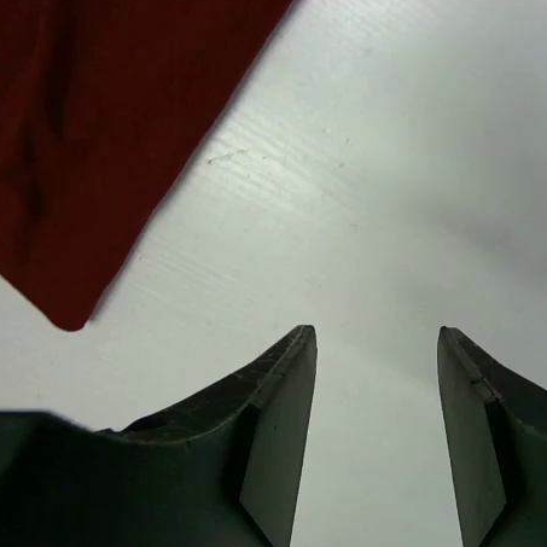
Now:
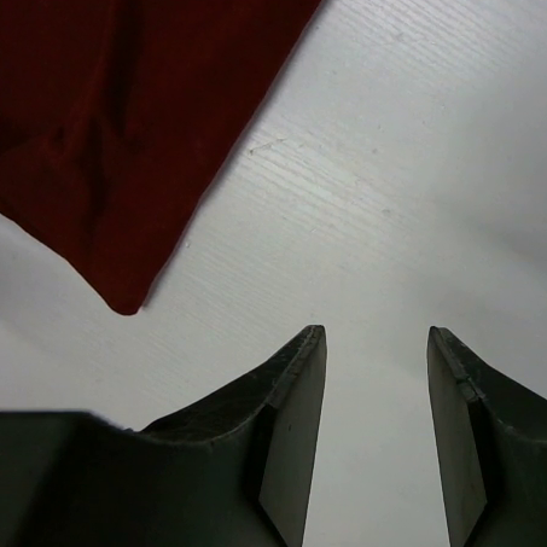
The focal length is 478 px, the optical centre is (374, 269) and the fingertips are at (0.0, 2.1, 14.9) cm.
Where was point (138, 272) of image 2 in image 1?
[84, 286]
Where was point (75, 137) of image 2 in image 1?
[5, 143]
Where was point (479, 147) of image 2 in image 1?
[447, 164]
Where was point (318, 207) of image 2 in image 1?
[281, 220]
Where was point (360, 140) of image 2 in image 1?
[327, 154]
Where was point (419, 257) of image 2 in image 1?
[386, 267]
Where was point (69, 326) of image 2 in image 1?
[2, 342]
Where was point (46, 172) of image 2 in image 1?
out of view
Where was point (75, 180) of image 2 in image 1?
[7, 189]
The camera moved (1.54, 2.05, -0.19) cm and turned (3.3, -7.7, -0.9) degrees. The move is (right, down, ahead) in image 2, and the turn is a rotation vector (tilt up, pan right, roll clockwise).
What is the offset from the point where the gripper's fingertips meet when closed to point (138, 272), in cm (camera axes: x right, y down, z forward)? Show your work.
Match in image 1: (84, 286)
Lens distortion: small
Without the rotation = (84, 286) rotated by (-3.3, 7.7, 0.9) degrees = (165, 308)
Disparity in y = 308 - 272 = 36 px
Pixels from centre = 308 - 269 = 39 px
Depth = (focal length * move down - pixels from centre * move ahead) / disparity = (478 * 2.05 - 39 * (-0.19)) / 36 = (979.9 - (-7.41)) / 36 = 987.31 / 36 = 27.4 cm
Right of the camera ~ -13.7 cm
Down from the camera ~ 0.1 cm
Offset = (right, down, depth) - fingertips = (-13.7, 0.1, 27.4) - (0.0, 2.1, 14.9) = (-13.7, -2.0, 12.5) cm
Between the fingers? no
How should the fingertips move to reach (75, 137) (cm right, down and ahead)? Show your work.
Match in image 1: (5, 143)
Lens distortion: small
Without the rotation = (5, 143) rotated by (-3.3, 7.7, 0.9) degrees = (104, 177)
Disparity in y = 177 - 137 = 40 px
Pixels from centre = 177 - 269 = -92 px
Depth = (focal length * move down - pixels from centre * move ahead) / disparity = (478 * 2.05 - (-92) * (-0.19)) / 40 = (979.9 - 17.48) / 40 = 962.42 / 40 = 24.1 cm
Right of the camera ~ -15.3 cm
Down from the camera ~ -6.8 cm
Offset = (right, down, depth) - fingertips = (-15.3, -6.8, 24.1) - (0.0, 2.1, 14.9) = (-15.3, -8.9, 9.2) cm
Between the fingers? no
